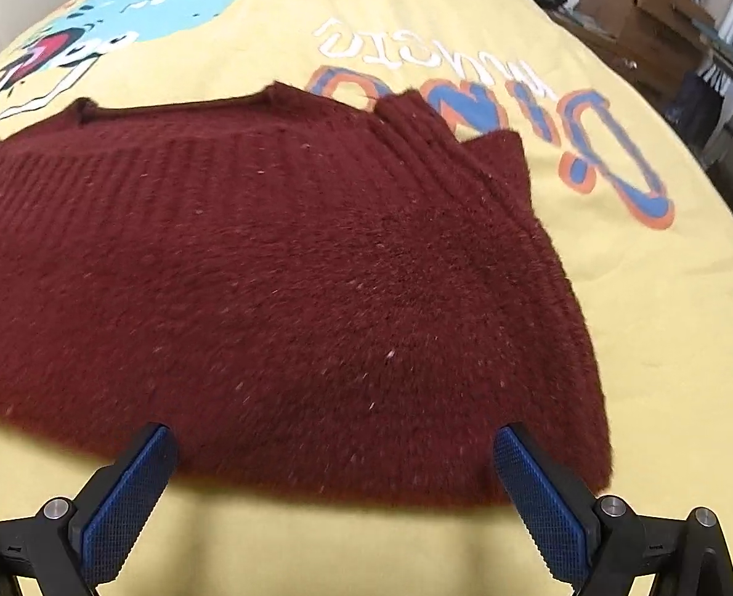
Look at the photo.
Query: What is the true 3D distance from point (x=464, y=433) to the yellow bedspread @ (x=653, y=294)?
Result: Approximately 18.9 cm.
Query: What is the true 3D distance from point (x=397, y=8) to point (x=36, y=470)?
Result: Approximately 64.1 cm.
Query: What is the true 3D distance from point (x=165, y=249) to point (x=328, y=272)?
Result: Approximately 7.1 cm.
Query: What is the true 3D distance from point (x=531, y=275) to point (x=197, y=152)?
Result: Approximately 17.7 cm.
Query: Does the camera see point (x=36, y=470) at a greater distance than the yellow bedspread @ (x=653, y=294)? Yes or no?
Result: No.
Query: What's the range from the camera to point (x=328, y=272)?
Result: Approximately 15.0 cm.
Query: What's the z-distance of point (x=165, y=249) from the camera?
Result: Approximately 14.5 cm.
